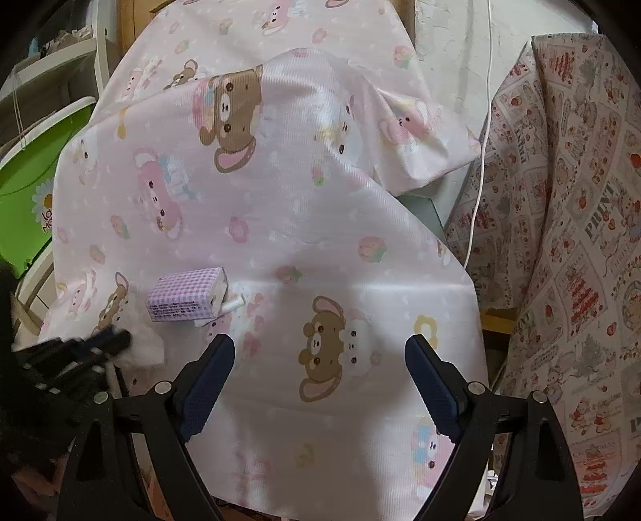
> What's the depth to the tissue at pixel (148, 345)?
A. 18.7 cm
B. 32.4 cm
A. 18.7 cm
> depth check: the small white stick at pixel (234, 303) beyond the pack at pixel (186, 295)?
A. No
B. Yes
B. Yes
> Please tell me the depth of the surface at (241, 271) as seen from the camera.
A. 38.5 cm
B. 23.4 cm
B. 23.4 cm
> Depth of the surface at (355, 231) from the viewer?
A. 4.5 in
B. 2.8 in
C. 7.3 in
C. 7.3 in
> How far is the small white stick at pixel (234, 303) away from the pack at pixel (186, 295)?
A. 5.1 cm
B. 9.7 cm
A. 5.1 cm
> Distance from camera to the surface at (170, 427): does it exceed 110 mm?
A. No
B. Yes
A. No
